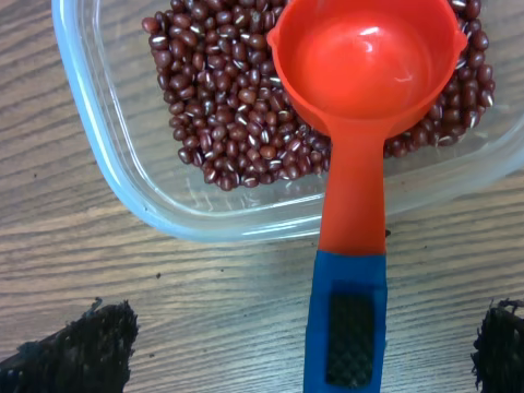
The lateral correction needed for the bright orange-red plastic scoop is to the right.
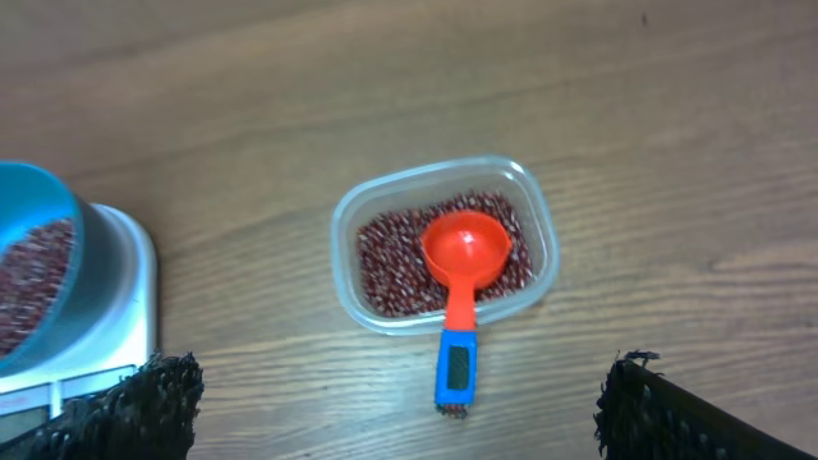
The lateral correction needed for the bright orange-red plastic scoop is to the right.
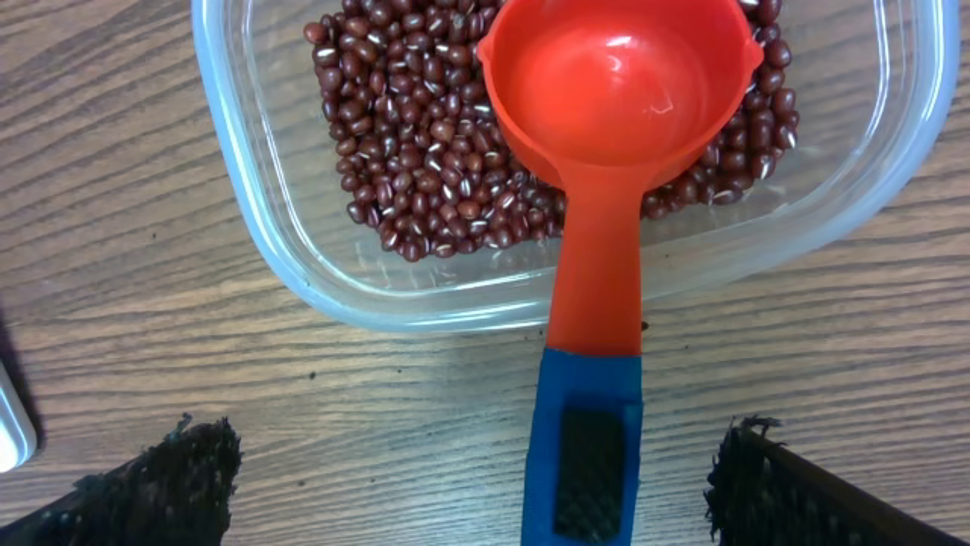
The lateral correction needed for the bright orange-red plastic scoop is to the right.
